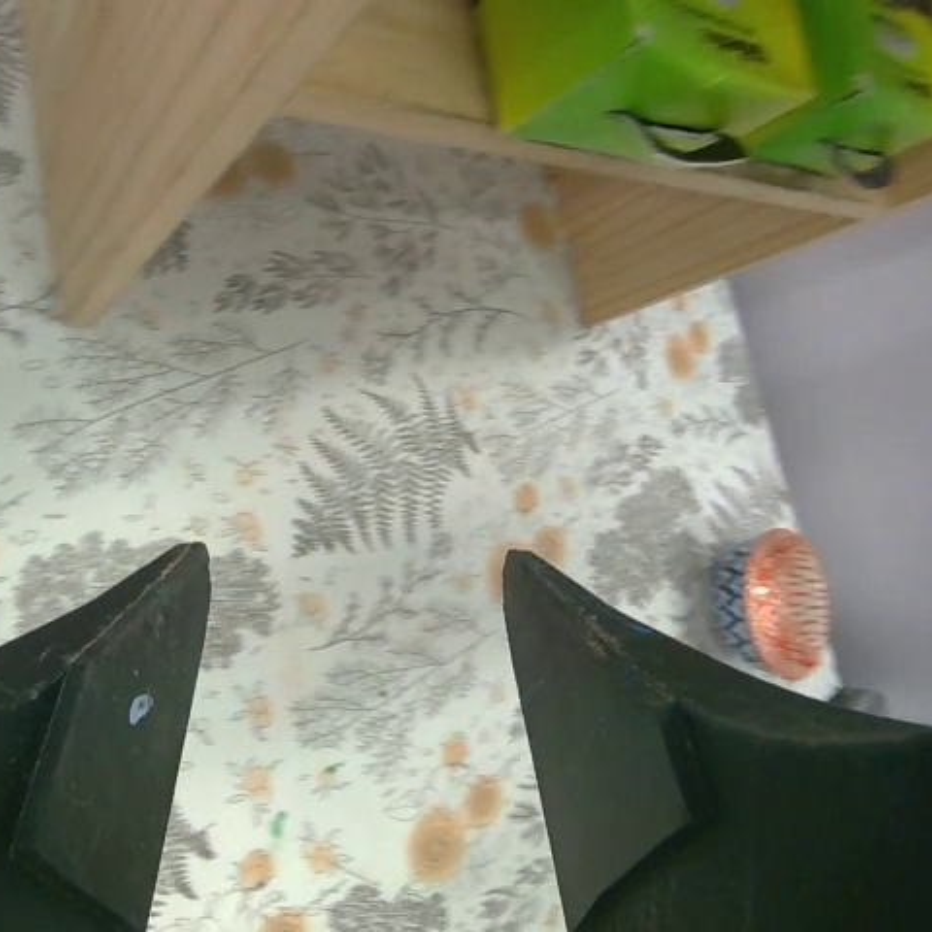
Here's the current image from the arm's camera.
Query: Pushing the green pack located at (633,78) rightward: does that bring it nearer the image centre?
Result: No
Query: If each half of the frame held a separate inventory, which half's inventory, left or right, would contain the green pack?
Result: Right
